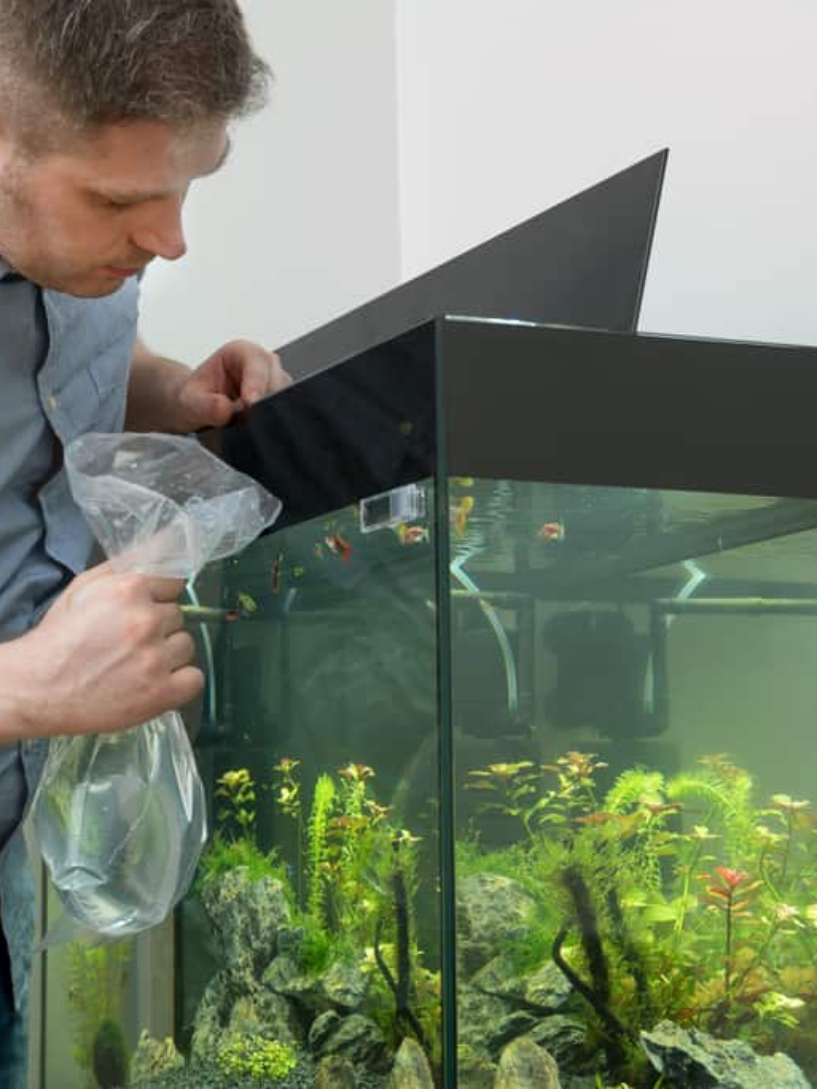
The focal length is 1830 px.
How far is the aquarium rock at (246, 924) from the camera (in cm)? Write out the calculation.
Opposite edges: (244, 865), (244, 983)
Physical span ≈ 11.6 cm
Span in pixels = 983 − 865 = 118 px
Depth = focal length × physical span ÷ span in pixels = 1830 × 11.6 ÷ 118 = 179.9 cm
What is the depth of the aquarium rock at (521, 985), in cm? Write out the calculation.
Opposite edges: (472, 983), (571, 990)
Physical span ≈ 8.3 cm
Span in pixels = √((571 − 472)² + (990 − 983)²) = 99 px
Depth = focal length × physical span ÷ span in pixels = 1830 × 8.3 ÷ 99 = 153.4 cm
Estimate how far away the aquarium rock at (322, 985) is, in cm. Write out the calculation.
Opposite edges: (263, 979), (368, 985)
Physical span ≈ 9.7 cm
Span in pixels = √((368 − 263)² + (985 − 979)²) = 105 px
Depth = focal length × physical span ÷ span in pixels = 1830 × 9.7 ÷ 105 = 169.1 cm
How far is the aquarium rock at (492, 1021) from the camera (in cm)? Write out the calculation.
Opposite edges: (458, 1022), (535, 1022)
Physical span ≈ 6.3 cm
Span in pixels = 535 − 458 = 77 px
Depth = focal length × physical span ÷ span in pixels = 1830 × 6.3 ÷ 77 = 149.7 cm
